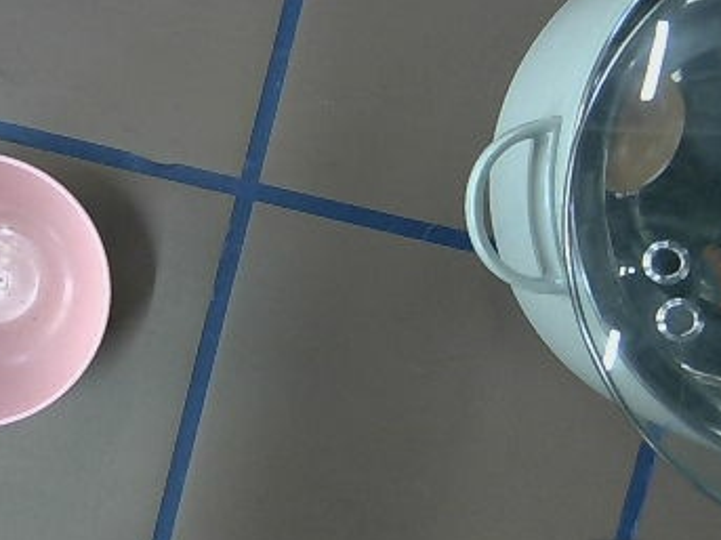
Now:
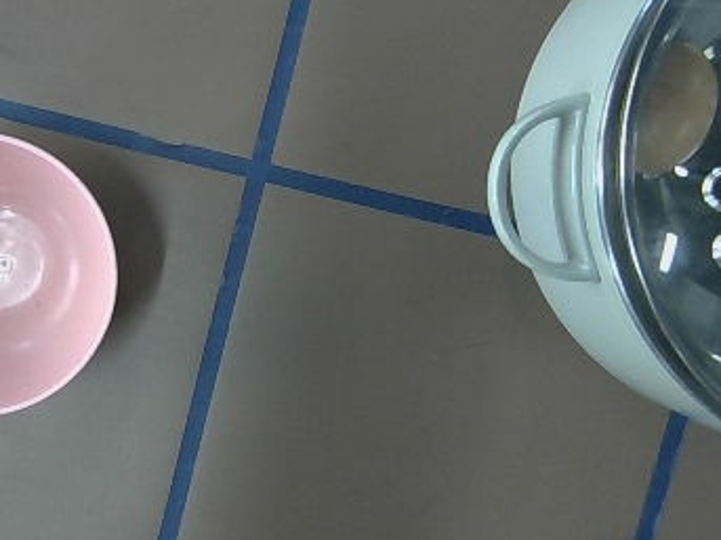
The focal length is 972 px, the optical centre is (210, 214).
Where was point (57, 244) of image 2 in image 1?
[52, 261]
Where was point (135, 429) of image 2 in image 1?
[128, 441]
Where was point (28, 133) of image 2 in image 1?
[24, 153]
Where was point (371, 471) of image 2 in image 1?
[357, 481]
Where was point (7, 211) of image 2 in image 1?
[4, 229]
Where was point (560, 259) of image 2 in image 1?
[536, 274]
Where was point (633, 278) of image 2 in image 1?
[605, 292]
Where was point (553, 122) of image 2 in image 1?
[528, 143]
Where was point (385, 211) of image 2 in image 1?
[369, 228]
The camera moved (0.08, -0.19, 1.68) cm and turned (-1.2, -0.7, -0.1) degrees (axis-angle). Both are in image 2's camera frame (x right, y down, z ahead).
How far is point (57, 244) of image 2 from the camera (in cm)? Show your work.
Same point in image 1: (52, 261)
Lens distortion: small
Without the rotation = (52, 261) rotated by (1.2, 0.7, 0.1) degrees = (64, 240)
Parallax in x = 64 - 57 = 7 px, too small to triangulate
Depth: about 50.2 cm
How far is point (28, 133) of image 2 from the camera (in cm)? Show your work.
Same point in image 1: (24, 153)
Lens distortion: small
Without the rotation = (24, 153) rotated by (1.2, 0.7, 0.1) degrees = (36, 132)
Parallax in x = 36 - 28 = 8 px, too small to triangulate
Depth: about 50.9 cm
